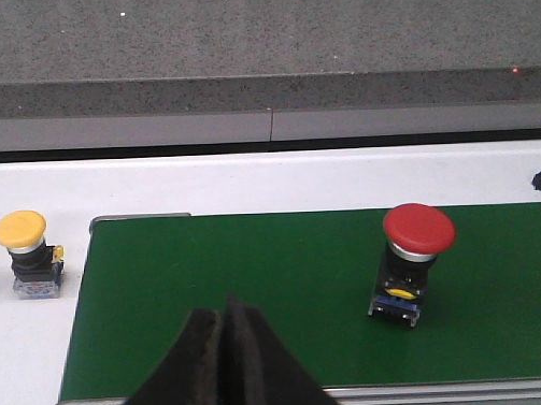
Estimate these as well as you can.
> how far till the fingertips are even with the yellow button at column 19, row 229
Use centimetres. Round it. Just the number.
28
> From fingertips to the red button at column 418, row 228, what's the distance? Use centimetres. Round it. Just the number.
23
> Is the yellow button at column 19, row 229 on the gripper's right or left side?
left
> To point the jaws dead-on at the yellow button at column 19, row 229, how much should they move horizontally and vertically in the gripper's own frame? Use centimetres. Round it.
left by 15 / down by 7
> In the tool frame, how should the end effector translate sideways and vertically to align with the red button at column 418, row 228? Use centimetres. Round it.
right by 12 / down by 4
